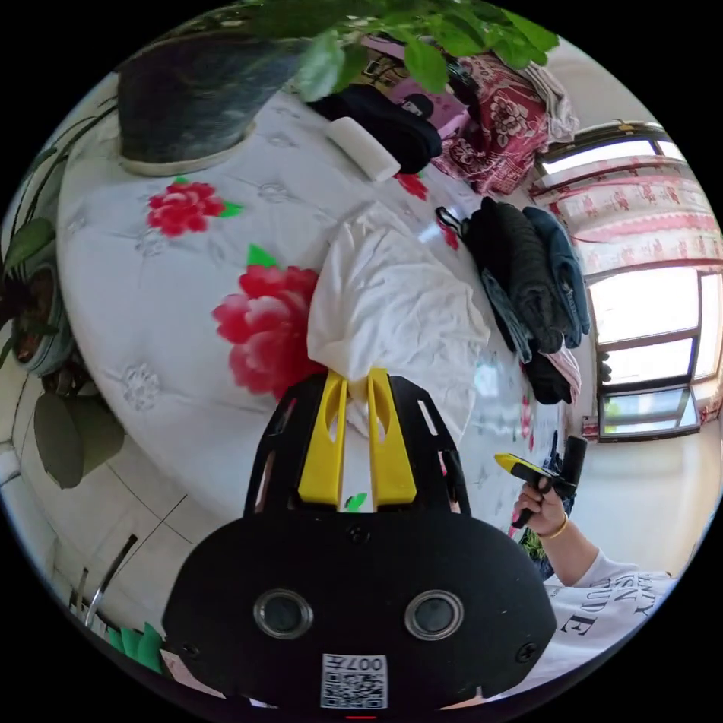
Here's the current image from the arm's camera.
Input: The spot at (x=218, y=256) is how far from the camera?
Output: 127 millimeters.
Input: Could you estimate how far the spot at (x=258, y=416) is from the camera?
Output: 119 millimeters.
Input: Would the spot at (x=481, y=380) be farther from the viewpoint than the spot at (x=500, y=361)? Return a boolean.
Output: False
Input: Which is nearer to the camera, would you say: the spot at (x=236, y=416) or the spot at (x=410, y=456)?
Output: The spot at (x=410, y=456).
Input: Work out how far the spot at (x=276, y=264) is from the camera's viewpoint.
Output: 150 millimeters.
